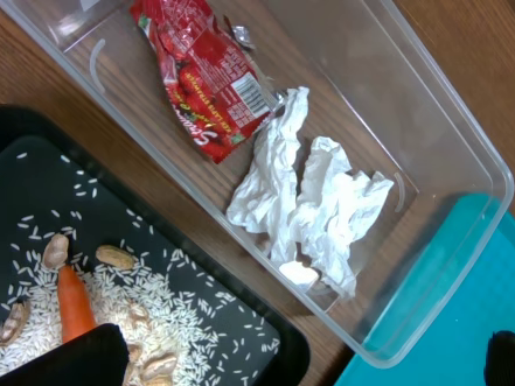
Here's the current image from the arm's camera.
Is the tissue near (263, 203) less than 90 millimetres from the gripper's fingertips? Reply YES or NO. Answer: NO
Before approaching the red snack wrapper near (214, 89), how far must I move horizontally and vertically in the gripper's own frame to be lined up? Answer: 69 millimetres to the left and 30 millimetres up
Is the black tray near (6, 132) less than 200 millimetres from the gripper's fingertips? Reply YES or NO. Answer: NO
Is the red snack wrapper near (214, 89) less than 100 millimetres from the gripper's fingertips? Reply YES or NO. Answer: NO
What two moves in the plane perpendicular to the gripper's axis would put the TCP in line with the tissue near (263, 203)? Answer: 34 millimetres to the left and 53 millimetres down
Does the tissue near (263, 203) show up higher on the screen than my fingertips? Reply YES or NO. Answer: YES
